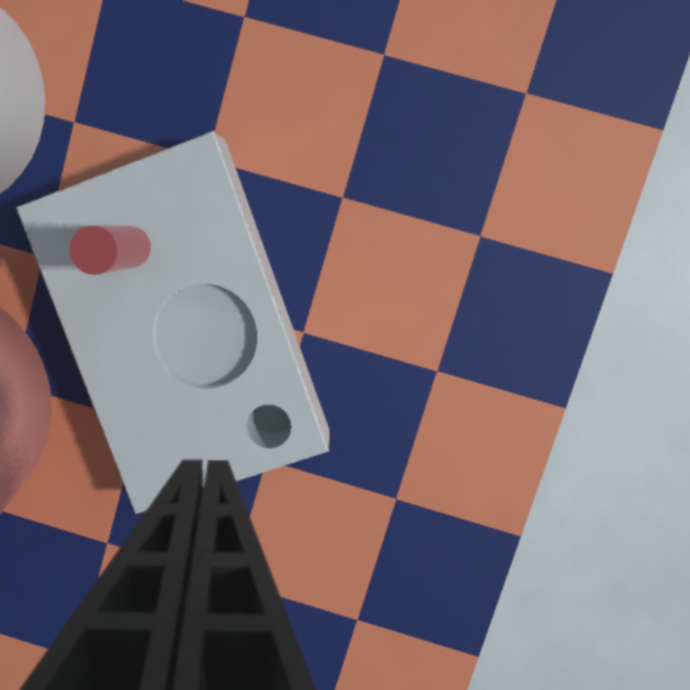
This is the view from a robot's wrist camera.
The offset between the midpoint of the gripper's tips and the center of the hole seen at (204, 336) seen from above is 2.2 cm.
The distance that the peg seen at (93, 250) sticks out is 3.8 cm.
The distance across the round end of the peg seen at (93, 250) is 1.3 cm.
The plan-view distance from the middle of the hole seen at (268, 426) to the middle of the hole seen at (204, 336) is 3.5 cm.
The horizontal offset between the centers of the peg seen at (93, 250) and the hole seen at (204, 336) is 3.6 cm.
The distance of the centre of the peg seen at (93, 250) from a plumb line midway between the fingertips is 5.7 cm.
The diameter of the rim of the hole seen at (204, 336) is 3.3 cm.
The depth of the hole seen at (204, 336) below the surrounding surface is 0.6 cm.
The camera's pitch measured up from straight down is 8 deg.
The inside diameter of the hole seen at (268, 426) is 1.4 cm.
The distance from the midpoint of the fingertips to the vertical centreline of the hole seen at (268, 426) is 1.6 cm.
